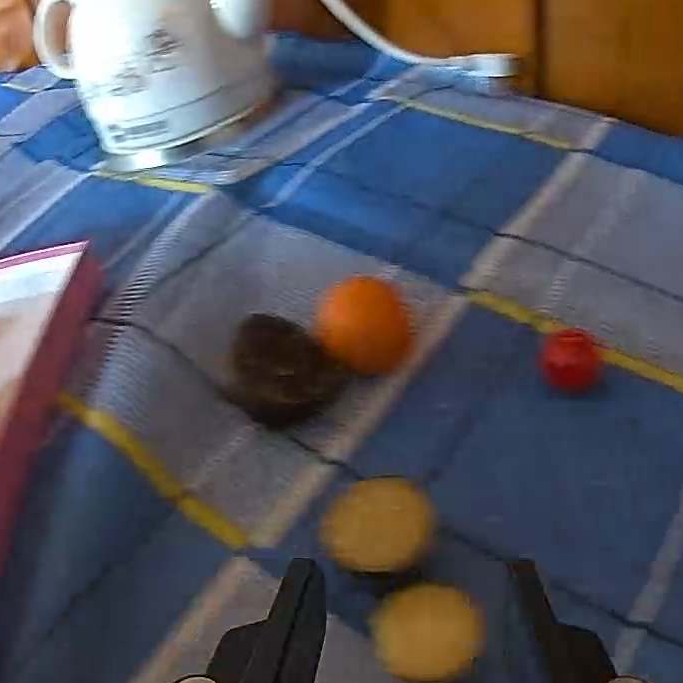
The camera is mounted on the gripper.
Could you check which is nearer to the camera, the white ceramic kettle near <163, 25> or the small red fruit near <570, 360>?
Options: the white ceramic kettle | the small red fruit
the small red fruit
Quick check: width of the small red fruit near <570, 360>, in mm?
26 mm
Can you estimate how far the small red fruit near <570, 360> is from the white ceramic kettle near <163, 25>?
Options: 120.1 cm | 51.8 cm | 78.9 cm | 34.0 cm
34.0 cm
